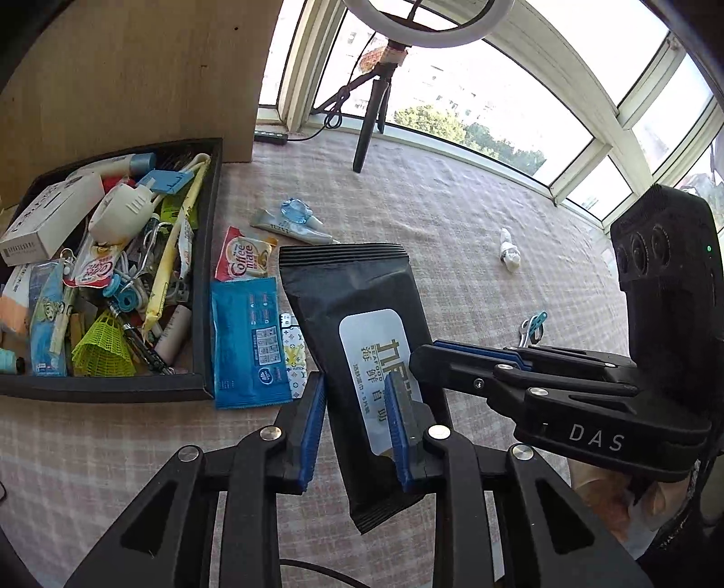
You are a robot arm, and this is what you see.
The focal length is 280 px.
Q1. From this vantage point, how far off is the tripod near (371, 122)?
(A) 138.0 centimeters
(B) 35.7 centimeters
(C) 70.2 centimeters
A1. (B)

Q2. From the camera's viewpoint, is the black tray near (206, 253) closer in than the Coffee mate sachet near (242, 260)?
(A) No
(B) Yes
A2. (B)

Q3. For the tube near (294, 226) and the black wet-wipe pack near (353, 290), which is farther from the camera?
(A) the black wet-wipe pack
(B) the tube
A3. (B)

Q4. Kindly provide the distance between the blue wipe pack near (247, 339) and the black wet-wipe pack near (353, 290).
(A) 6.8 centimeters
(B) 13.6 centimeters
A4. (B)

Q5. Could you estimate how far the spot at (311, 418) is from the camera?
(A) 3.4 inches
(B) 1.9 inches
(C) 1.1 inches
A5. (A)

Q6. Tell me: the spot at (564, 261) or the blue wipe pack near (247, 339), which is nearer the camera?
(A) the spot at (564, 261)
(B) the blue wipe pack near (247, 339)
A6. (B)

